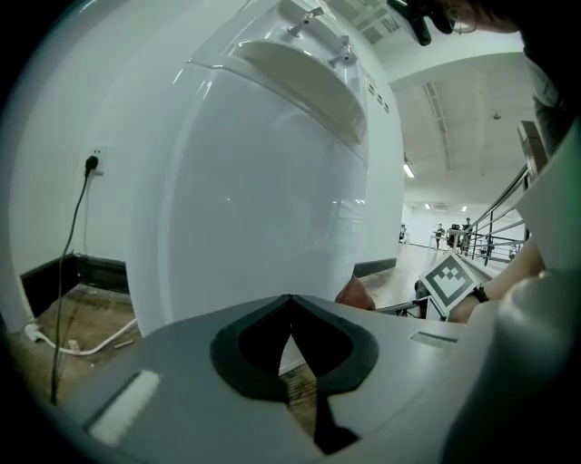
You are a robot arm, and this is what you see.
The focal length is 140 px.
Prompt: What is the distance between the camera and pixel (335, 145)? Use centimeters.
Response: Somewhere near 15.9 centimeters.

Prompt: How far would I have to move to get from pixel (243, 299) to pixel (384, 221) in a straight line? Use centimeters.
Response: Best guess: 104.5 centimeters.

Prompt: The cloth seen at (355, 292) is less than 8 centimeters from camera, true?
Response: no

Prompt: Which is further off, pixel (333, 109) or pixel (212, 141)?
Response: Pixel (333, 109) is more distant.

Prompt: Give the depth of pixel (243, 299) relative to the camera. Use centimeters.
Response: Its depth is about 11.3 centimeters.

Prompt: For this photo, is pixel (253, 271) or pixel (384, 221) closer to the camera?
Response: The nearer one is pixel (253, 271).

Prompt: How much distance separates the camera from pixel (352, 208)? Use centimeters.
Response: Looks like 19.9 centimeters.

